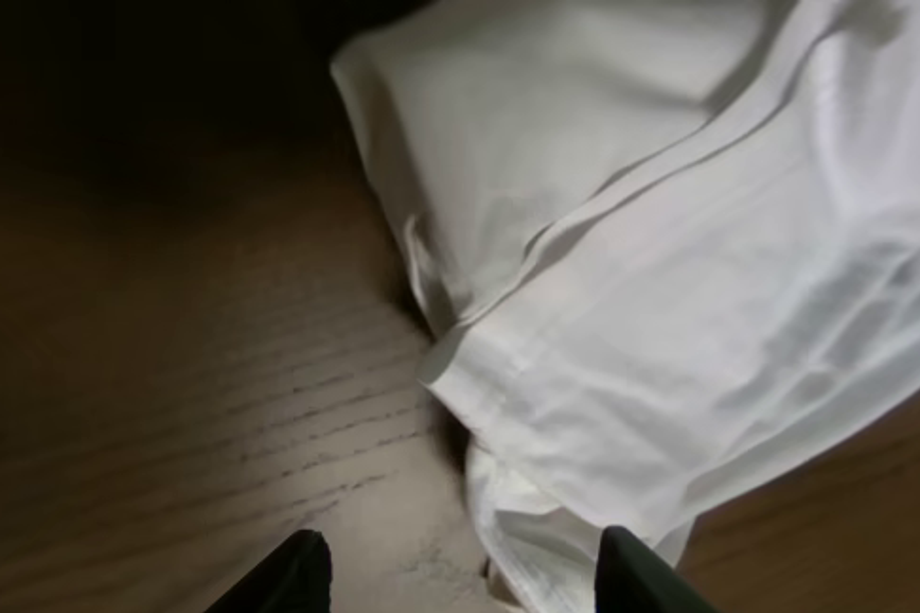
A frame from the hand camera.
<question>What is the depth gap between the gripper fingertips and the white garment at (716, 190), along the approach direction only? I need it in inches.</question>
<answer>Around 3.3 inches.</answer>
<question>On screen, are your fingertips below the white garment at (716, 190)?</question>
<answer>Yes.</answer>
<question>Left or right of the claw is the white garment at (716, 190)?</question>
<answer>Right.</answer>
